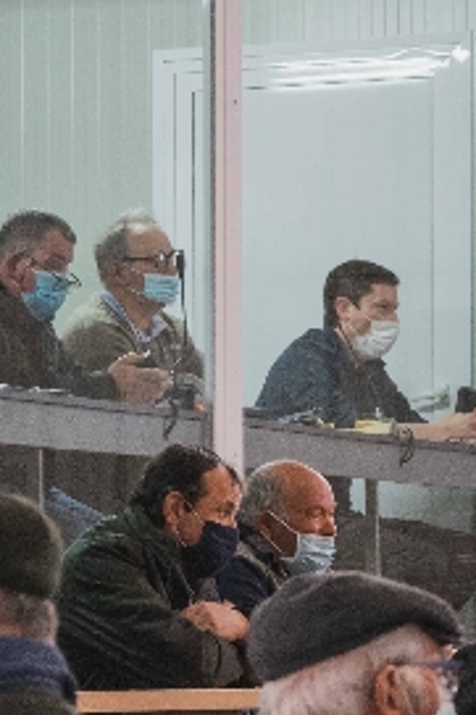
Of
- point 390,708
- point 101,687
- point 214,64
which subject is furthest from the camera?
point 214,64

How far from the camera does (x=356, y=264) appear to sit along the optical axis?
16584 millimetres

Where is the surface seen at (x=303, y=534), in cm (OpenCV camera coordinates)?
(19, 51, 1425)

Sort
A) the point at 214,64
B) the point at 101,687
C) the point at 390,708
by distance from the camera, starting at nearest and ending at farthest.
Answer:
the point at 390,708, the point at 101,687, the point at 214,64

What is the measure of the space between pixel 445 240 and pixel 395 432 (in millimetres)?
988

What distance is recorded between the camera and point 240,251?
602 inches

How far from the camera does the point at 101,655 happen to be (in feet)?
41.2

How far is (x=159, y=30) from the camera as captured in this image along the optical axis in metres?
14.8

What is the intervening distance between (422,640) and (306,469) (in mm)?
8323

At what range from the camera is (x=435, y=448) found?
17.0m

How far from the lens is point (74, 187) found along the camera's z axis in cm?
1412

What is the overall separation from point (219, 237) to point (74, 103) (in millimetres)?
1139

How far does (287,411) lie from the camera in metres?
15.7

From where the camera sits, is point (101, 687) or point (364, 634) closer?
point (364, 634)

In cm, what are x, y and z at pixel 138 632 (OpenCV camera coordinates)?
(-25, 69, 1246)

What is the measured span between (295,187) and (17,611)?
11.5 metres

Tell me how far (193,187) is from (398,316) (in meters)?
1.96

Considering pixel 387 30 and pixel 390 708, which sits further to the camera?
pixel 387 30

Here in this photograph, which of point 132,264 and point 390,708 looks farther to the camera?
point 132,264

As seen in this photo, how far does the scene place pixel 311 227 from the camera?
52.9ft

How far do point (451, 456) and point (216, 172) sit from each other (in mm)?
2236

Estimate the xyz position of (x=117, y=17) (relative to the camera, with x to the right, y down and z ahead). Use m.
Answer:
(-0.35, -0.99, 14.51)

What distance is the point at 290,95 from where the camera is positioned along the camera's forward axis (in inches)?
631
